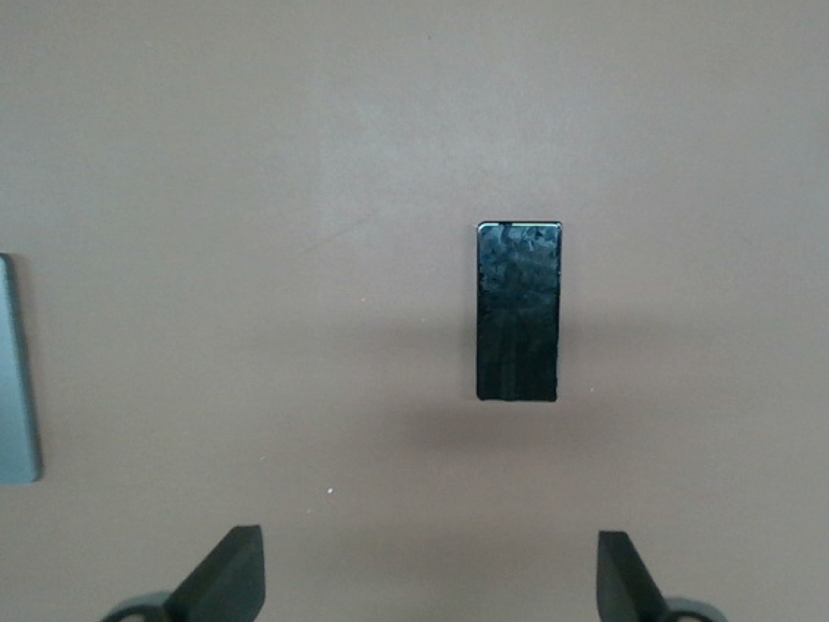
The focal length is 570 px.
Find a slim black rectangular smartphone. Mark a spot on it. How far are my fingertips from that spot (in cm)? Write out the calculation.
Where the fingertips would meet: at (435, 543), depth: about 16.4 cm
Slim black rectangular smartphone: at (517, 253), depth: about 48.1 cm
Ahead = object depth - fingertip depth = 48.1 - 16.4 = 31.7 cm
Right of the fingertips: about 4.8 cm
Down from the fingertips: about -13.1 cm
Distance = sqrt(ahead^2 + right^2 + down^2) = sqrt(31.7^2 + 4.8^2 + (-13.1)^2) = 34.6 cm
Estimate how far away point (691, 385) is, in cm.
51.2
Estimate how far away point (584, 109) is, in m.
0.47
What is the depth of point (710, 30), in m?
0.46
